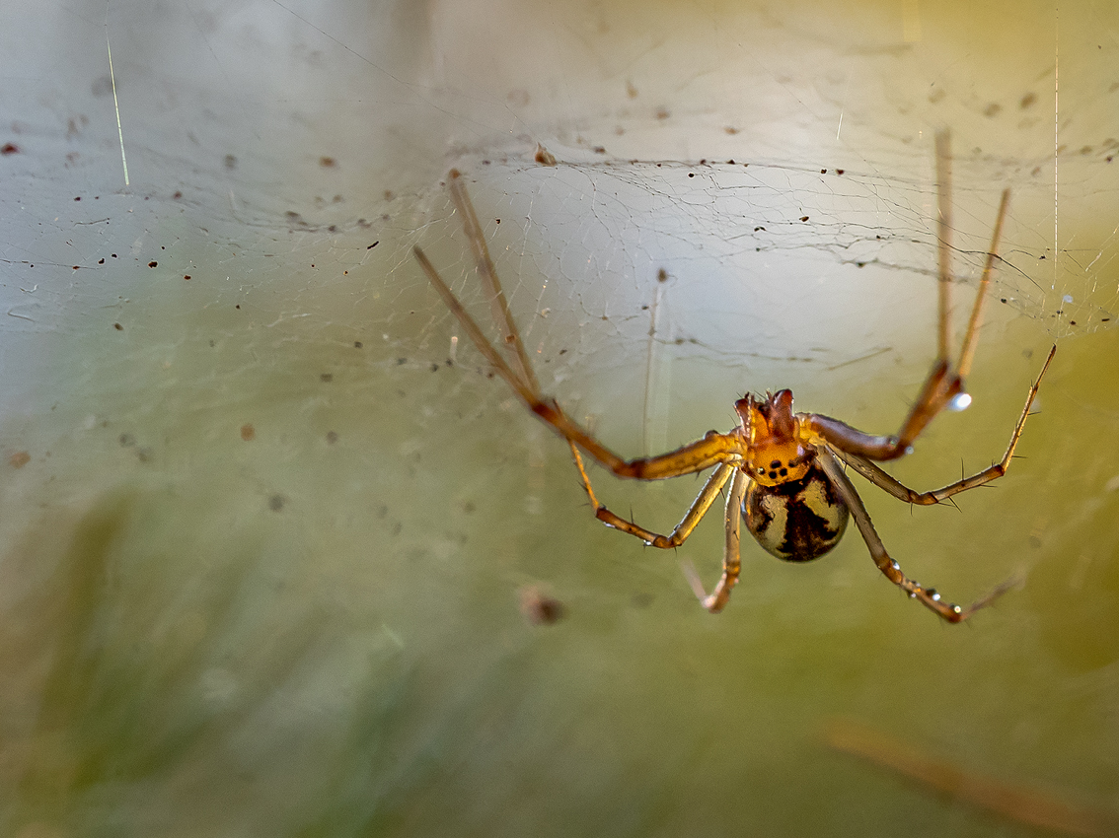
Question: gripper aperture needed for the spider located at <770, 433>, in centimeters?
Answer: 1.7 centimeters

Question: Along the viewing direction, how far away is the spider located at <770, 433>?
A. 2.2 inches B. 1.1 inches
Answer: B

